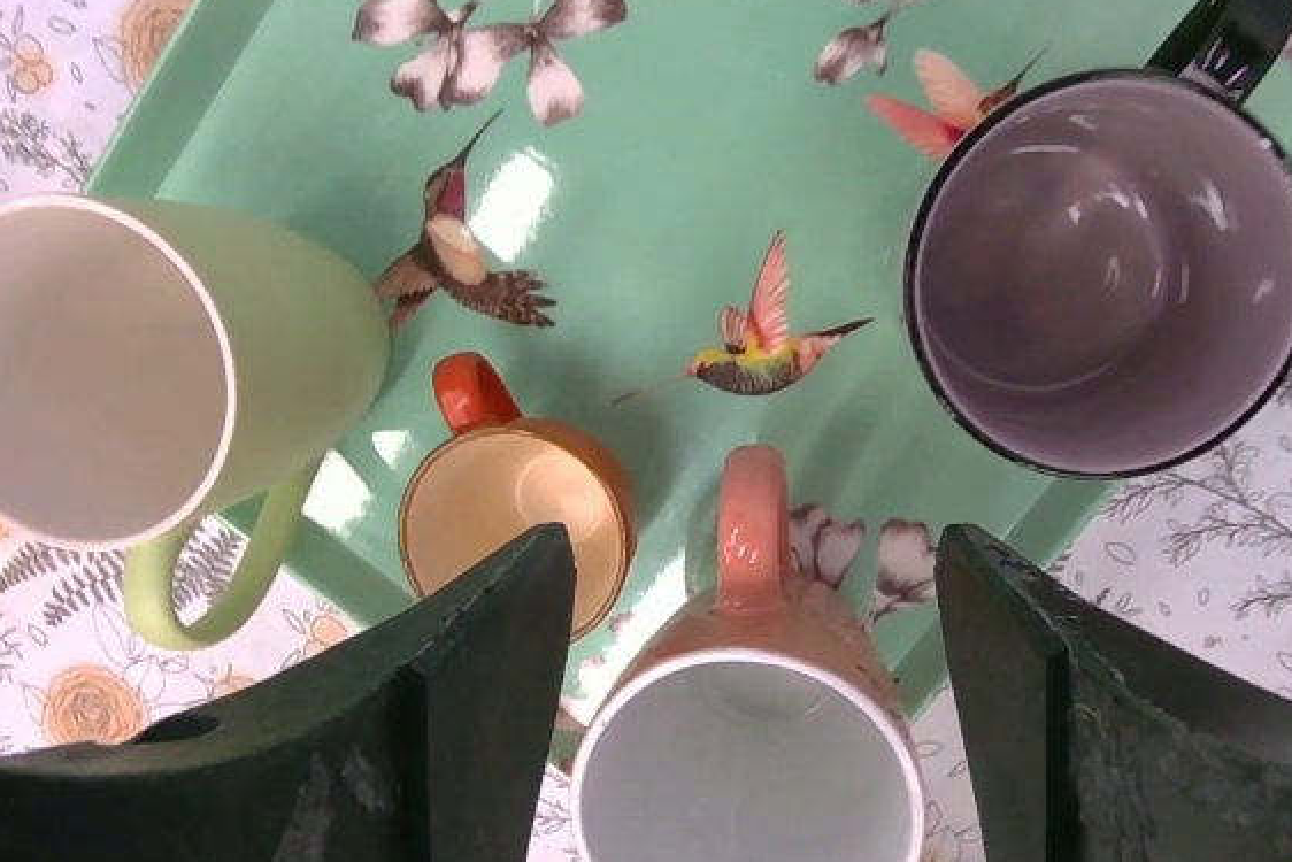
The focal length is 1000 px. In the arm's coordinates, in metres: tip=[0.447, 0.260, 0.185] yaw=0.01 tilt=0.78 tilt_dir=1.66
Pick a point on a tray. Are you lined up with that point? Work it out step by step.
Tray: pixel (679, 8)
Where the gripper would land if lowered straight down: (801, 426)
Gap right in the picture ≈ -0.036 m
Gap up in the picture ≈ 0.126 m
Picture right, in the arm's axes = (cos(yaw), sin(yaw)) = (cos(0.01), sin(0.01)) = (1.000, 0.010)
Picture up, in the arm's axes = (-sin(yaw), cos(yaw)) = (-0.010, 1.000)
Move = gap right × picture right + gap up × picture up = -0.036 × (1.000, 0.010) + 0.126 × (-0.010, 1.000) = (-0.037, 0.126) m
Target = tip + move = (0.447, 0.260) + (-0.037, 0.126) = (0.410, 0.386) m
Distance to move = √((-0.037)² + 0.126²) = 0.131 m
Lined up (within 0.02 m)? 0.131 ≥ 0.02, so no
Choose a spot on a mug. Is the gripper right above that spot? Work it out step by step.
Mug: pixel (746, 762)
Where the gripper would land if lowered straight down: (801, 426)
Gap right in the picture ≈ -0.016 m
Gap up in the picture ≈ -0.100 m
Picture right, in the arm's axes = (cos(yaw), sin(yaw)) = (cos(0.01), sin(0.01)) = (1.000, 0.010)
Picture up, in the arm's axes = (-sin(yaw), cos(yaw)) = (-0.010, 1.000)
Move = gap right × picture right + gap up × picture up = -0.016 × (1.000, 0.010) + (-0.100) × (-0.010, 1.000) = (-0.015, -0.100) m
Target = tip + move = (0.447, 0.260) + (-0.015, -0.100) = (0.432, 0.160) m
Distance to move = √((-0.015)² + (-0.100)²) = 0.101 m
Lined up (within 0.02 m)? 0.101 ≥ 0.02, so no
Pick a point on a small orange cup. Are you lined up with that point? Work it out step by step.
Small orange cup: pixel (523, 470)
Where the gripper would land if lowered straight down: (801, 426)
Gap right in the picture ≈ -0.073 m
Gap up in the picture ≈ -0.007 m
Picture right, in the arm's axes = (cos(yaw), sin(yaw)) = (cos(0.01), sin(0.01)) = (1.000, 0.010)
Picture up, in the arm's axes = (-sin(yaw), cos(yaw)) = (-0.010, 1.000)
Move = gap right × picture right + gap up × picture up = -0.073 × (1.000, 0.010) + (-0.007) × (-0.010, 1.000) = (-0.073, -0.008) m
Target = tip + move = (0.447, 0.260) + (-0.073, -0.008) = (0.374, 0.252) m
Distance to move = √((-0.073)² + (-0.008)²) = 0.073 m
Lined up (within 0.02 m)? 0.073 ≥ 0.02, so no
